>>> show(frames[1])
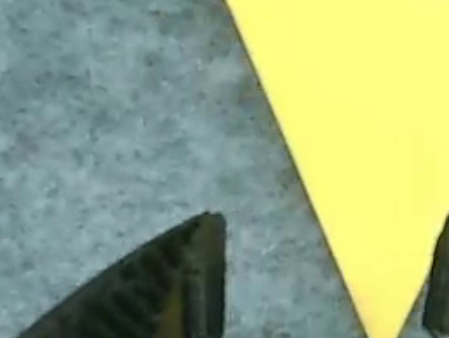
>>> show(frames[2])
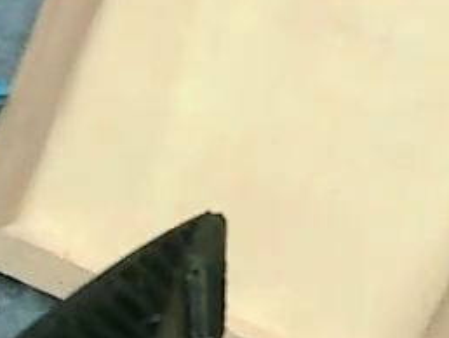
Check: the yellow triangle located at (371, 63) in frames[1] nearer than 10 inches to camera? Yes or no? yes
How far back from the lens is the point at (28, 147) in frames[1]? roughly 6.0 inches
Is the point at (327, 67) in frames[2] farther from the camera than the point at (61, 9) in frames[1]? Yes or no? yes
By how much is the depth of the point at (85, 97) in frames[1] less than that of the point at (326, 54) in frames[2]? 0.9 inches
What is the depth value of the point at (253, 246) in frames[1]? roughly 6.0 inches
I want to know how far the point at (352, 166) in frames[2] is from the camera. roughly 6.9 inches
